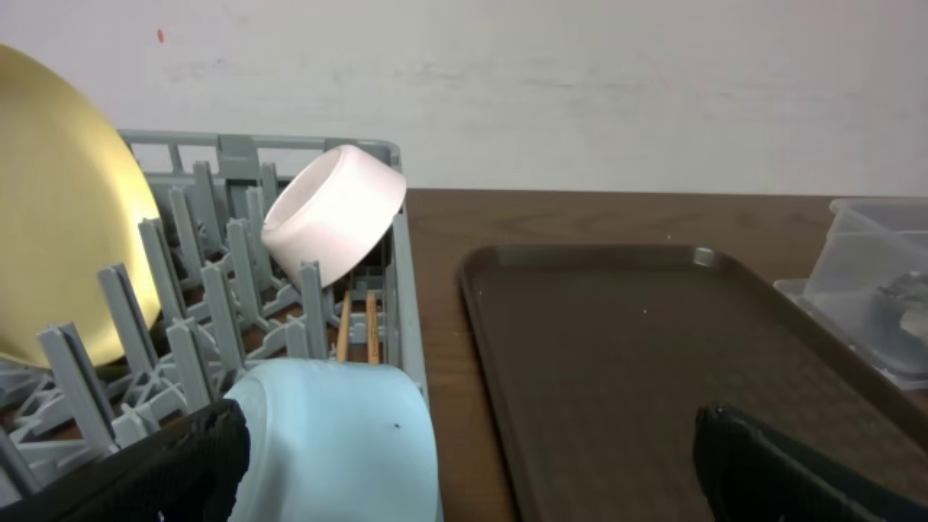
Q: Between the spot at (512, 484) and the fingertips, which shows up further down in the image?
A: The spot at (512, 484) is further down in the image.
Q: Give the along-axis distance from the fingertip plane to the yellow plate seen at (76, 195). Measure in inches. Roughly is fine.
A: About 9 inches, forward only.
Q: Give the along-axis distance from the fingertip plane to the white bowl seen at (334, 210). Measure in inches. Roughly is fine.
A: About 9 inches, forward only.
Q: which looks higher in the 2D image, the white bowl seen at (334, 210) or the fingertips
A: The white bowl seen at (334, 210) is higher in the 2D image.
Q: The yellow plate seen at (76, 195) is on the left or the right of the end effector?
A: Should be left.
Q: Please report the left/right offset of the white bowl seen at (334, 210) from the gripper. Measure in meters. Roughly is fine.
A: Roughly 0.09 meters left.
